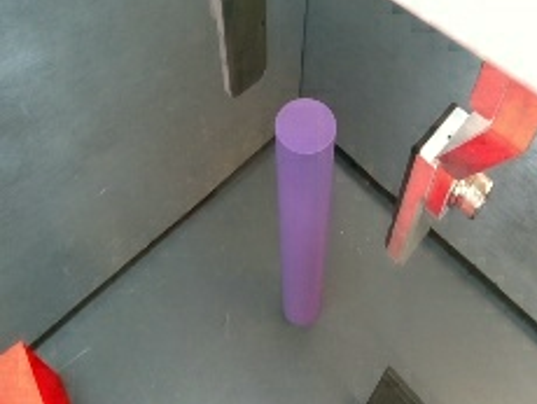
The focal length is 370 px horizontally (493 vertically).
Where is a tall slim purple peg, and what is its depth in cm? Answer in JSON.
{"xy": [307, 213], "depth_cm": 21.1}
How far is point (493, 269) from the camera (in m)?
0.31
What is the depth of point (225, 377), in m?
0.28
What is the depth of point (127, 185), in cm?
31.8
